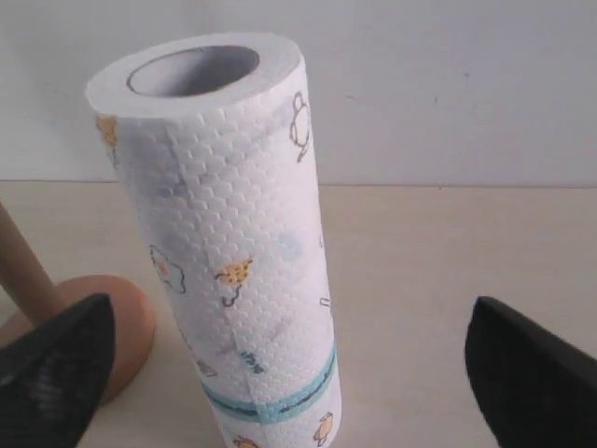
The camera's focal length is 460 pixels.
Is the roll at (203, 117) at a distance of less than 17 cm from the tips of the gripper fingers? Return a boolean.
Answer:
True
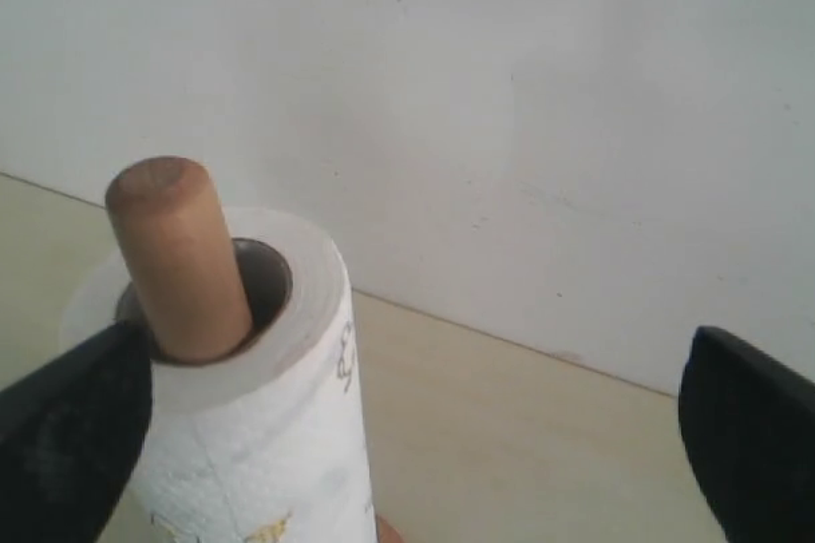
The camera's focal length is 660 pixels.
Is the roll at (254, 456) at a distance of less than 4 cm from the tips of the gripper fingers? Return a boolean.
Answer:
False
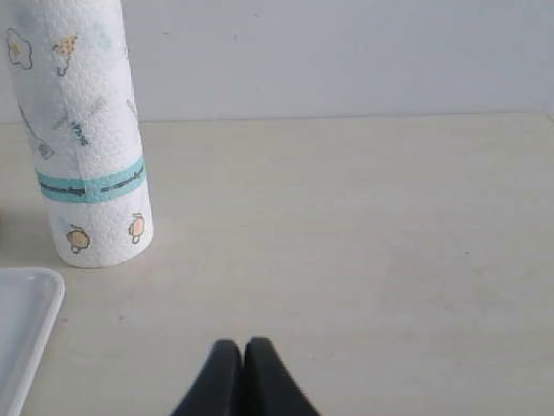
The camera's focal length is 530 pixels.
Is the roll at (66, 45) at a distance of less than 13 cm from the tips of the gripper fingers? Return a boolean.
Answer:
False
